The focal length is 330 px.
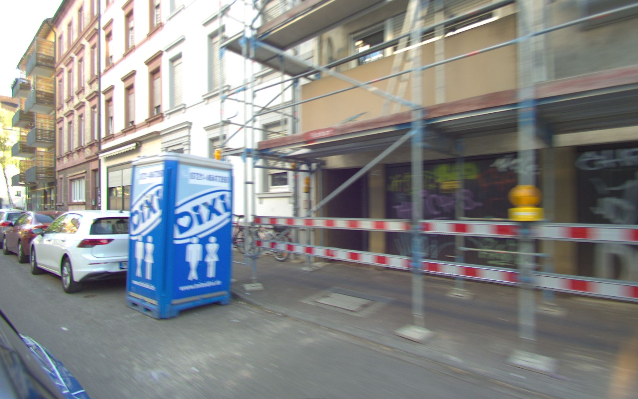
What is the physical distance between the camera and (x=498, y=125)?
437cm

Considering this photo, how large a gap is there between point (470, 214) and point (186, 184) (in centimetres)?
457

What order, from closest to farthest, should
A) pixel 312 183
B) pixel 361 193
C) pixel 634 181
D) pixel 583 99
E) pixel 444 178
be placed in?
1. pixel 583 99
2. pixel 634 181
3. pixel 444 178
4. pixel 312 183
5. pixel 361 193

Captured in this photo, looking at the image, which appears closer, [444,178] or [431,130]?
[431,130]

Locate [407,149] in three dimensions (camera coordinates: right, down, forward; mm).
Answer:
(1762, -901, 6267)

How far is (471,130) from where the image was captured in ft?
15.2

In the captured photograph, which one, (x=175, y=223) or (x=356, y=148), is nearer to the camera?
(x=175, y=223)

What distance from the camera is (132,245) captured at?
5.96m

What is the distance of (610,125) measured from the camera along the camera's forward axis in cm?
422

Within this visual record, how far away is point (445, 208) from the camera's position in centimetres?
593

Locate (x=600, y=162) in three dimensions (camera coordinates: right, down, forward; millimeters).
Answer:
(3887, -476, 4497)

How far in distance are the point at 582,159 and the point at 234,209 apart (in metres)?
5.13

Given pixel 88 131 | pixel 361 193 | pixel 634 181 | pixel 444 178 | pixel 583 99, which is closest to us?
pixel 583 99

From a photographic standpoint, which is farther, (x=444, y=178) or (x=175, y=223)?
(x=444, y=178)

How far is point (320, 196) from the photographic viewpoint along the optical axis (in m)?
7.56

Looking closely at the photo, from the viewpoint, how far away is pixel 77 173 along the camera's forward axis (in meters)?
21.1

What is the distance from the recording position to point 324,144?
5.62m

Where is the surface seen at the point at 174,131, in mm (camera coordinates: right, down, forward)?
(-5150, -2408, 12260)

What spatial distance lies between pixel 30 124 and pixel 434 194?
37.0m

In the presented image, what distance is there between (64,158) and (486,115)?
27.5m

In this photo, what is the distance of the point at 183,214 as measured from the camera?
15.1 feet

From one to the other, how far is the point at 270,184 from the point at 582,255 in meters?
6.76

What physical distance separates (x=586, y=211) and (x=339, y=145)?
11.9 feet
